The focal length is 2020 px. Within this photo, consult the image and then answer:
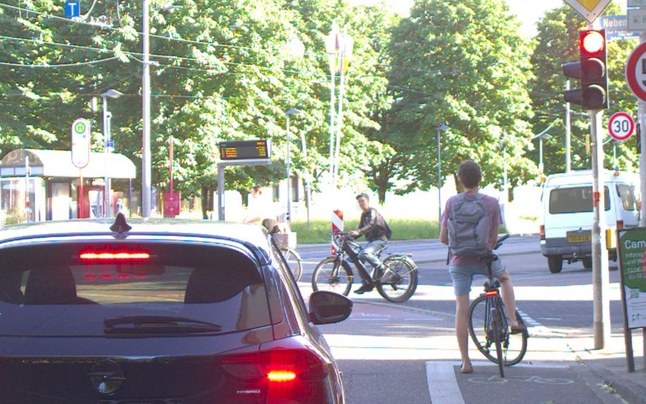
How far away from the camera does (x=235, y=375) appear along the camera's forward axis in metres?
6.93

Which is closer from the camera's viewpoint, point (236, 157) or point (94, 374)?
point (94, 374)

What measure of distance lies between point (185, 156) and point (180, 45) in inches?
163

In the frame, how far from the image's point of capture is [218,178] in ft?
249

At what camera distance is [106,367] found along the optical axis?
6952mm

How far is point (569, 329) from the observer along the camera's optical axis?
78.4 feet

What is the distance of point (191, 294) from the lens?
23.8ft

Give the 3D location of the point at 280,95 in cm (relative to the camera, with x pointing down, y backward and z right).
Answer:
(-405, -7790, -162)

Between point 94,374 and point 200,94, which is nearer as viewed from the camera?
point 94,374

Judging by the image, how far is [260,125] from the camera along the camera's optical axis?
7816cm

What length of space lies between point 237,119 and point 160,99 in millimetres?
3380

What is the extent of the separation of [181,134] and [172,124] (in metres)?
0.57

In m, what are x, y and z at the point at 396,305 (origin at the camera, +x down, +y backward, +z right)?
(1.47, -28.95, 1.05)

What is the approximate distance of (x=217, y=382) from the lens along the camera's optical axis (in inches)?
271

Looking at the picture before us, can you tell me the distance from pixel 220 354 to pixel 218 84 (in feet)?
227

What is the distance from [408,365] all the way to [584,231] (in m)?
26.4

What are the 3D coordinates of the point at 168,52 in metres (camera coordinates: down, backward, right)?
(-5.71, -77.68, -5.96)

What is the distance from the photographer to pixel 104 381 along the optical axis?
22.7 feet

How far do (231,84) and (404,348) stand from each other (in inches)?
2208

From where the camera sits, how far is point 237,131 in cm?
7738
